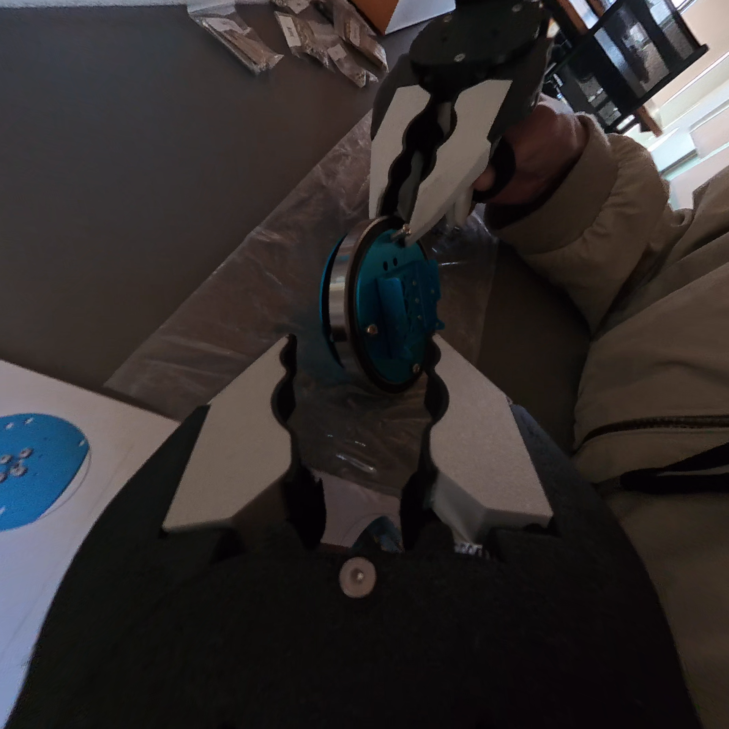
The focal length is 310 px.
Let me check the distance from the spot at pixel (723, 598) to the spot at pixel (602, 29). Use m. 2.401 metres.
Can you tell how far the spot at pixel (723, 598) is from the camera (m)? 0.150 metres.
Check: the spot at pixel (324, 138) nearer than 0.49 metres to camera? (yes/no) Yes.
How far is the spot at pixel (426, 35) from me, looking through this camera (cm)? 18.8 centimetres.
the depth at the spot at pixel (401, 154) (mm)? 168 millimetres.
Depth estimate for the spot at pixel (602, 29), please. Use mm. 1485 millimetres.
